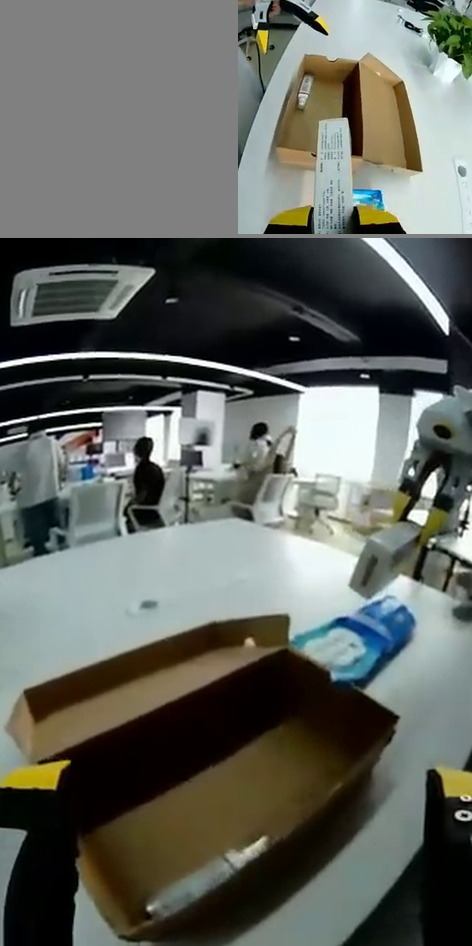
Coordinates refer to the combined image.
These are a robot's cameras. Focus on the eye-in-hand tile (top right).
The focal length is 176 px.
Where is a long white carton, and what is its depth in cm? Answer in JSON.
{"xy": [334, 175], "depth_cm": 13.0}
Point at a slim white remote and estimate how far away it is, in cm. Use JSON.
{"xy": [464, 204], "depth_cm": 35.7}
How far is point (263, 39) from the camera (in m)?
0.272
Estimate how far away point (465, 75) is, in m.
0.522
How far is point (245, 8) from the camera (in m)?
1.515
